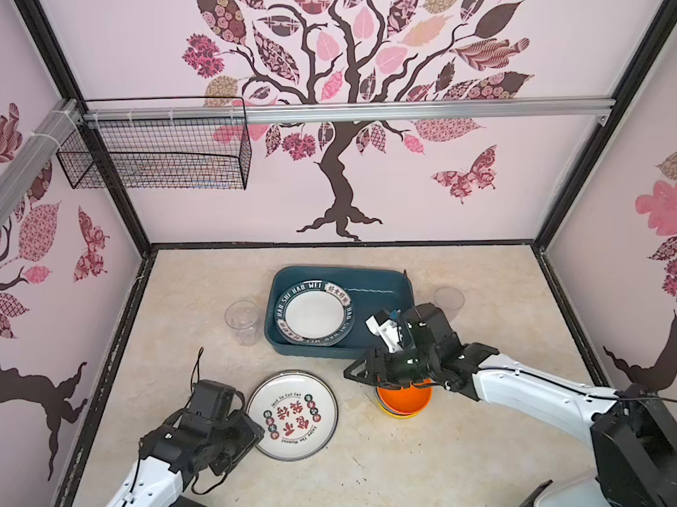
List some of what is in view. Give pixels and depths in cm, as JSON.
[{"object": "yellow plastic bowl", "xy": [395, 415], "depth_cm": 84.9}, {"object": "clear cup", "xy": [243, 315], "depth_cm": 104.7}, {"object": "black wire basket", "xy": [93, 156], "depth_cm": 99.6}]
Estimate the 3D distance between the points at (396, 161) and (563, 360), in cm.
63.3
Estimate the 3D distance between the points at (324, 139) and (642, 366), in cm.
87.9
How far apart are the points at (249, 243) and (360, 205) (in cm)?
35.8
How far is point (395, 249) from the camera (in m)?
1.24
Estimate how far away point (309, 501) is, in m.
0.81
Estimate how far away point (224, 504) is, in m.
0.81
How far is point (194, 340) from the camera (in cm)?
104.7
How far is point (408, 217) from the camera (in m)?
1.23
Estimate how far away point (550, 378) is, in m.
0.54
